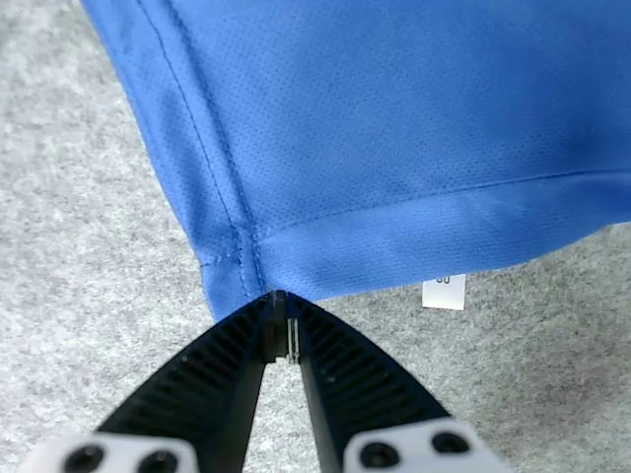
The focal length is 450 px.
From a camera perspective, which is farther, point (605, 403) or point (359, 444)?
point (605, 403)

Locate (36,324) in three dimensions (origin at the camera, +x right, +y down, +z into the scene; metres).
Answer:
(-0.099, 0.034, 0.167)

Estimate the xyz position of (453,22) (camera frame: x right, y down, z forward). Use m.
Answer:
(0.038, -0.053, 0.115)

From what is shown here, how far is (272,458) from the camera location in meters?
0.205

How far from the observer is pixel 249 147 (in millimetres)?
127

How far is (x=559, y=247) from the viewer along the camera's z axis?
141mm

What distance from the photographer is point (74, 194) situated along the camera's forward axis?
14.1cm

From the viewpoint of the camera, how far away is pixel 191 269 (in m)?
0.156

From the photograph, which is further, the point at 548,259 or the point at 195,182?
the point at 548,259

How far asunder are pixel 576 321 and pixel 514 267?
3.8 cm

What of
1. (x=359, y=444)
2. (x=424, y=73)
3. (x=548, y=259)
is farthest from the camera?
(x=548, y=259)

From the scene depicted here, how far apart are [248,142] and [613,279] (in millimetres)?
137

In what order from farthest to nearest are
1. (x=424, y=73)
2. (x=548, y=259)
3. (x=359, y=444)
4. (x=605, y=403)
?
1. (x=605, y=403)
2. (x=548, y=259)
3. (x=424, y=73)
4. (x=359, y=444)

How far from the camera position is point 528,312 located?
16.7 cm

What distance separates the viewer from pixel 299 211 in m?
0.135

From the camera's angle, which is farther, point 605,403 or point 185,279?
point 605,403

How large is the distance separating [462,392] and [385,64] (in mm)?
138

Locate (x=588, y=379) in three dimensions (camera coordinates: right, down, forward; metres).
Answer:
(0.117, 0.061, 0.185)

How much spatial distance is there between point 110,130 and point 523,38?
0.116m

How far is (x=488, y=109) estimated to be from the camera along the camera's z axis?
0.124m

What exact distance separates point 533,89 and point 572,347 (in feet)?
0.355

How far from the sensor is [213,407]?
0.084 meters

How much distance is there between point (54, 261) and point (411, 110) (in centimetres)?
12.6
